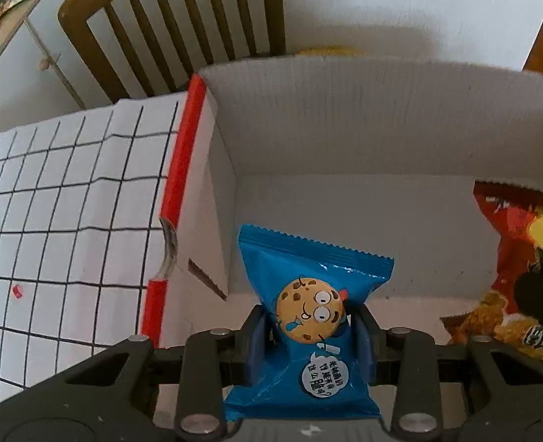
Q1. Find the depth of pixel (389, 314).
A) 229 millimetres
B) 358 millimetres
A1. A) 229 millimetres

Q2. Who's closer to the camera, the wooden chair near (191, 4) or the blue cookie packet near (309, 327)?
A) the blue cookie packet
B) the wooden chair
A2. A) the blue cookie packet

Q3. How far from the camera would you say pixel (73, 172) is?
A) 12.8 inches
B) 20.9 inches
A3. A) 12.8 inches

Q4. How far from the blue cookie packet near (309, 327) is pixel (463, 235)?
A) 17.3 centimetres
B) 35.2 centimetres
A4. A) 17.3 centimetres

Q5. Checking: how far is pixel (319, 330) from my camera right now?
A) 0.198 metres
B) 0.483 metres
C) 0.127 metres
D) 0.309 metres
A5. C) 0.127 metres

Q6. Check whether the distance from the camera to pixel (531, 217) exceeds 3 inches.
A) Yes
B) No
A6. A) Yes

